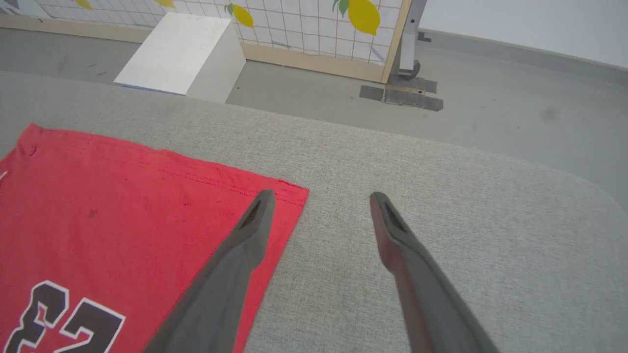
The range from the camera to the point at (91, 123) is 10.9 inches.
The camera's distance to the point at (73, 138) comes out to 10.5 inches.
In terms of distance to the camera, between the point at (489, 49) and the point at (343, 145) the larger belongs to the point at (489, 49).
